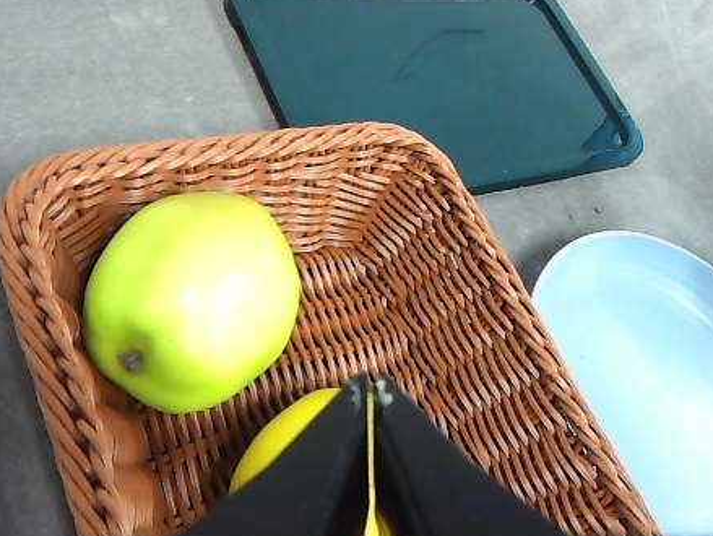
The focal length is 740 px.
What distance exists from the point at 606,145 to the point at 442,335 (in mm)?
239

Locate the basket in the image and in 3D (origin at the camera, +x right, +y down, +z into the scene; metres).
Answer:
(408, 169), at (0.024, -0.046, 0.345)

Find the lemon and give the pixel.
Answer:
(268, 440)

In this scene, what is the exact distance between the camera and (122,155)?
0.273m

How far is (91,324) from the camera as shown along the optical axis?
243 mm

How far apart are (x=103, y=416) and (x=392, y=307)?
0.526ft

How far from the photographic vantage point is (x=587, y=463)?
0.301 m

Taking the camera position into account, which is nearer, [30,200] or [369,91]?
[30,200]

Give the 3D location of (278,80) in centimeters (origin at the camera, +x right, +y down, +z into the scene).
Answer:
(-4.3, -10.4, 40.5)

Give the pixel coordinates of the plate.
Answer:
(652, 397)

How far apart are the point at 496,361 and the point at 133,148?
0.572 feet

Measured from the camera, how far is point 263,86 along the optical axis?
409mm

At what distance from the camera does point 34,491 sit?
26.8cm

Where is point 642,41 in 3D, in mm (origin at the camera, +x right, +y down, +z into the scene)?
(235, -186, 600)

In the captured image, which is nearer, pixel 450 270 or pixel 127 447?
pixel 127 447

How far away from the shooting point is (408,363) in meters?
0.344

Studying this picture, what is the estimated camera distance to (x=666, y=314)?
1.476ft

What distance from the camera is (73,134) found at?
1.138 feet

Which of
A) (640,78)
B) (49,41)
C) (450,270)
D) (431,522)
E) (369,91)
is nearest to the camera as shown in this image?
(431,522)

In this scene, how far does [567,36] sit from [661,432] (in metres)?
0.297

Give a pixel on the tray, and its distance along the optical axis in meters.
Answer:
(432, 72), 0.468 meters
